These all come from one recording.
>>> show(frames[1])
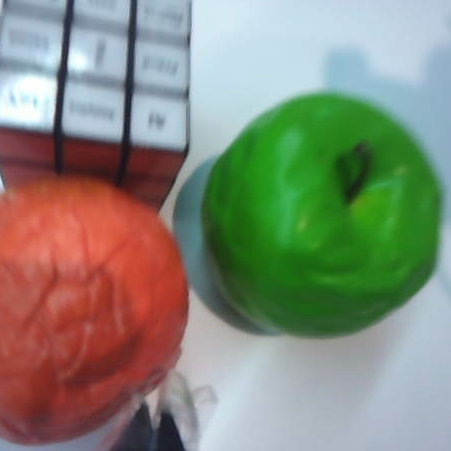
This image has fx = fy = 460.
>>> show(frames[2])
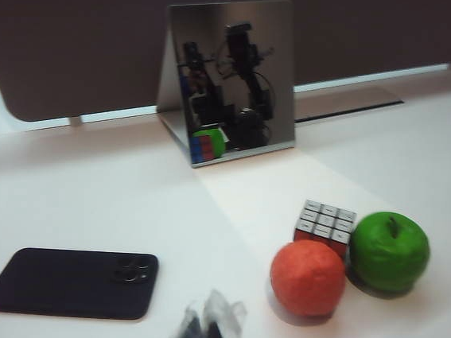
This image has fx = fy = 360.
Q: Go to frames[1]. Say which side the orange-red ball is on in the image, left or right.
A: left
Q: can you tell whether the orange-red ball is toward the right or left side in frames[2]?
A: right
